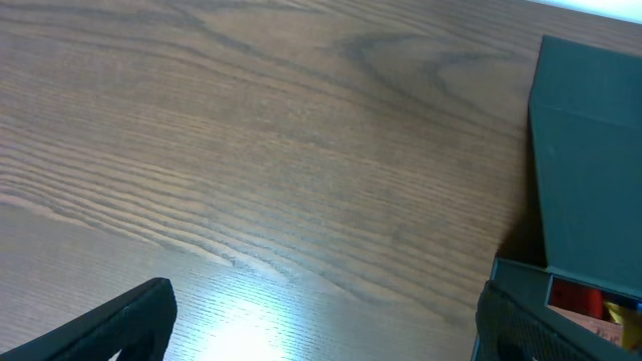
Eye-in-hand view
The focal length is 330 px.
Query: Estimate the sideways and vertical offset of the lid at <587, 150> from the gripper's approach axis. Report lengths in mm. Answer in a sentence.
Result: In the gripper frame, pointing the fingers straight at the lid at <587, 150> calls for a shift of 256 mm right and 39 mm down.
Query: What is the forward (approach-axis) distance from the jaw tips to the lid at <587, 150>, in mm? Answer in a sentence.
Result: Along where the gripper points, the separation between its tips and the lid at <587, 150> is 223 mm.
